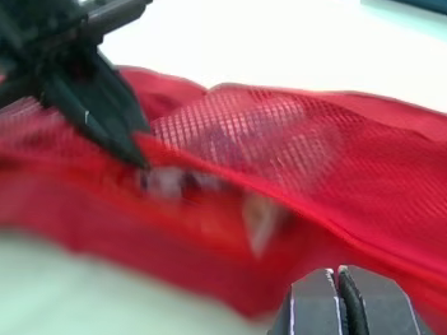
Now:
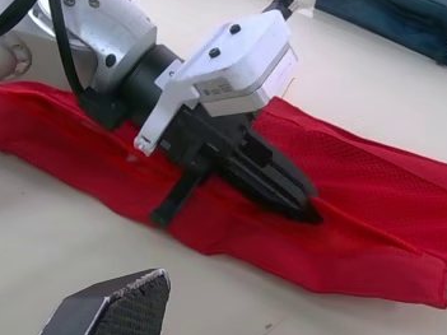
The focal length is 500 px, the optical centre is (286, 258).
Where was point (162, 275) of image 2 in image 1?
on the gripper
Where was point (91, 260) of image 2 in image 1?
out of view
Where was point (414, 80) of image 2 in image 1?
out of view
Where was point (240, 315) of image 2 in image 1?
out of view
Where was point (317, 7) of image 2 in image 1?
out of view
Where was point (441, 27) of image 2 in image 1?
out of view
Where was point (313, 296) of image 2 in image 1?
out of view
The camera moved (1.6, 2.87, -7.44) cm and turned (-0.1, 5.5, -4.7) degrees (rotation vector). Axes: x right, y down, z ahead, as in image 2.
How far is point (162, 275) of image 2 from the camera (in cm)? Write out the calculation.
Match in image 1: it moves with the camera, so can't triangulate
Estimated depth ≈ 9.9 cm
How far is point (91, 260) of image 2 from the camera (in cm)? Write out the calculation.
Match in image 1: out of view, so can't triangulate
Estimated depth ≈ 26.3 cm
